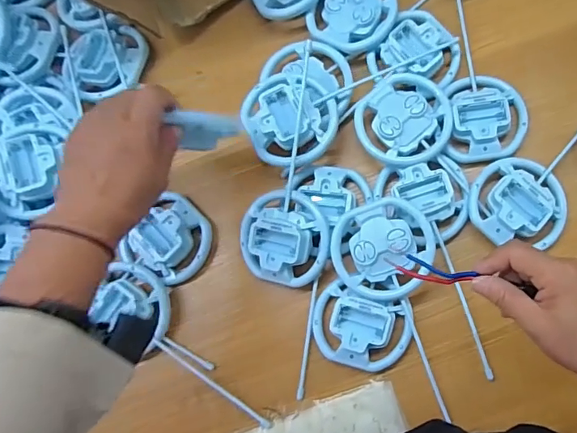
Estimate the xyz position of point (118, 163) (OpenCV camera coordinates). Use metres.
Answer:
(-0.122, -0.038, 0.383)

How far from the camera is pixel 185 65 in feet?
2.003

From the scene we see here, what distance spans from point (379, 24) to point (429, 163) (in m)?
0.170

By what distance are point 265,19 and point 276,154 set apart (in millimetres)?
180

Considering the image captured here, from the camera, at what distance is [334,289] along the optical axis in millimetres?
490

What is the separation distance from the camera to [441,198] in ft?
1.525

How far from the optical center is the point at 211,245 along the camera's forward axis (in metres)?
0.557

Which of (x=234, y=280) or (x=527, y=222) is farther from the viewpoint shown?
(x=234, y=280)

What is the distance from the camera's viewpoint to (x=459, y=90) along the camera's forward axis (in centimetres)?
49.1

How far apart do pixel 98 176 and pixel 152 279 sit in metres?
0.184

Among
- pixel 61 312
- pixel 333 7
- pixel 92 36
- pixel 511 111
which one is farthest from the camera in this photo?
pixel 92 36

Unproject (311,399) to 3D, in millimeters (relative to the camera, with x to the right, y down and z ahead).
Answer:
(26, 194, 483)

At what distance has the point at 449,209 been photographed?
0.466 metres

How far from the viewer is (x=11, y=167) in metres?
0.553

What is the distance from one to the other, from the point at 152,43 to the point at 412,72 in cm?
31.7

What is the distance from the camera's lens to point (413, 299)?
0.471m

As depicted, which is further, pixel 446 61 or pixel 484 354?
pixel 446 61

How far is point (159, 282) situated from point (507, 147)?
40.7cm

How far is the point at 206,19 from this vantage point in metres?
0.605

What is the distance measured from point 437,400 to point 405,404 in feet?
0.110

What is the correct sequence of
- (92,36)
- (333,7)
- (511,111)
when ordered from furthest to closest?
1. (92,36)
2. (333,7)
3. (511,111)

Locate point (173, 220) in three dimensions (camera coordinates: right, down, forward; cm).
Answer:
(-12.0, 0.6, 54.5)

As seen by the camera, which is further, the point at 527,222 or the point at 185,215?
the point at 185,215
